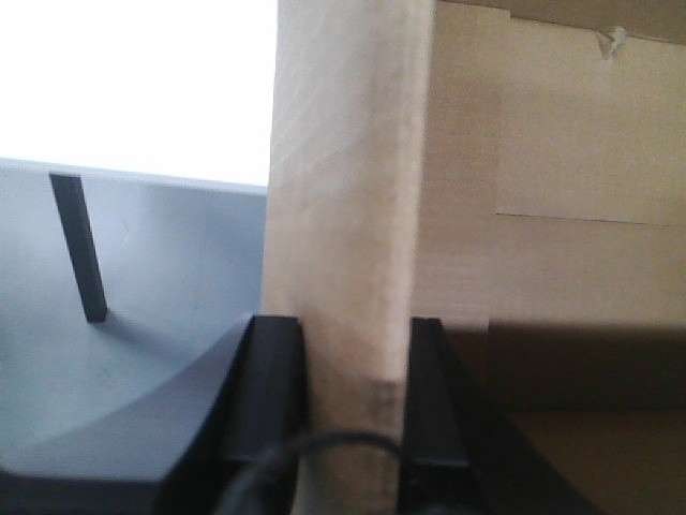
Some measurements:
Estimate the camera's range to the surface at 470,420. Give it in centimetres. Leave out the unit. 7.7
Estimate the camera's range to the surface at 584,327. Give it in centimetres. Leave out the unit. 36.0
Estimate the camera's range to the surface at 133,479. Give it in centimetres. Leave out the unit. 5.2
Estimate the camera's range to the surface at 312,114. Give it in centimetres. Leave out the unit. 12.3
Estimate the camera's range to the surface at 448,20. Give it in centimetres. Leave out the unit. 32.4
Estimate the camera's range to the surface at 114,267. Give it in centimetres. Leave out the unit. 122.8
